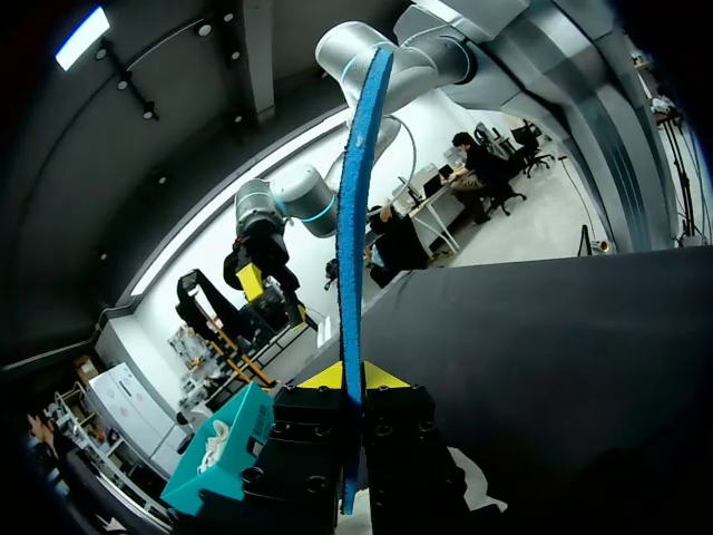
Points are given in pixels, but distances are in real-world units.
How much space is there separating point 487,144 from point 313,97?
255.0cm

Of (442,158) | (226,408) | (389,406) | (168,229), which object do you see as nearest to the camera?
(389,406)

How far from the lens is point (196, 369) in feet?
8.546

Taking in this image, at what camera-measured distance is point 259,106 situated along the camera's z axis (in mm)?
2149

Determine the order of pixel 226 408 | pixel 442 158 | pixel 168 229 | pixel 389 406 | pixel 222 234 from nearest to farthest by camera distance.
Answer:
pixel 389 406 < pixel 226 408 < pixel 168 229 < pixel 222 234 < pixel 442 158

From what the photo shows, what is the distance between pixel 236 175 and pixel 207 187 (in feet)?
1.413

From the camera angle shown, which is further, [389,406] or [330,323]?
[330,323]

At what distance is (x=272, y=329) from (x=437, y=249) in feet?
8.692

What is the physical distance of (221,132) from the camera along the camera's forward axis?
2.431 meters

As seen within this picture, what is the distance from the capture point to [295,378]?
795 millimetres

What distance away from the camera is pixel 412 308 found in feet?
2.086

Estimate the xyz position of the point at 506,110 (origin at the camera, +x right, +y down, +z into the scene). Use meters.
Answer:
(0.354, -0.379, 0.364)

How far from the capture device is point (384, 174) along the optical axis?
334.9cm

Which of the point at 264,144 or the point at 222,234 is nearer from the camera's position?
the point at 264,144

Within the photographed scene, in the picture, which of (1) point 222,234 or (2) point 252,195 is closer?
(2) point 252,195

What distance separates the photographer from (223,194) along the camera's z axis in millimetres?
2512

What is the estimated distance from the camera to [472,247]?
8.423 ft

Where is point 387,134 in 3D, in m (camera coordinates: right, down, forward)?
(0.098, -0.420, 0.619)

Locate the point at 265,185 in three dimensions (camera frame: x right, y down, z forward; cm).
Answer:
(-19.6, -19.3, 46.7)

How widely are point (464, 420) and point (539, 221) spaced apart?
2354 millimetres

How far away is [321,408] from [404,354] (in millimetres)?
429

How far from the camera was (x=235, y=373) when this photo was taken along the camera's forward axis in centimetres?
234.1

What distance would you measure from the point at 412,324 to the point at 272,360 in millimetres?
2929
